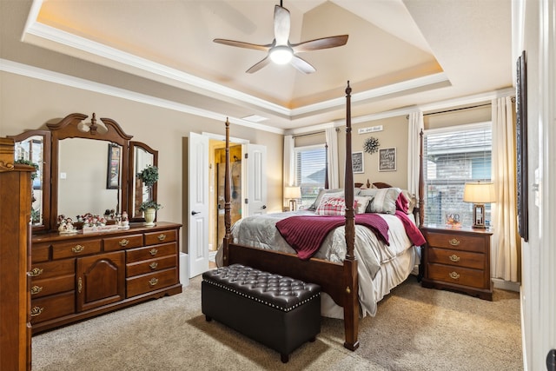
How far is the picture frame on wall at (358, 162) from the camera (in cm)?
489.5
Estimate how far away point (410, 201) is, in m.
4.092
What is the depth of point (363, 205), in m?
3.811
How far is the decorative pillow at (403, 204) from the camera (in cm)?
390.7
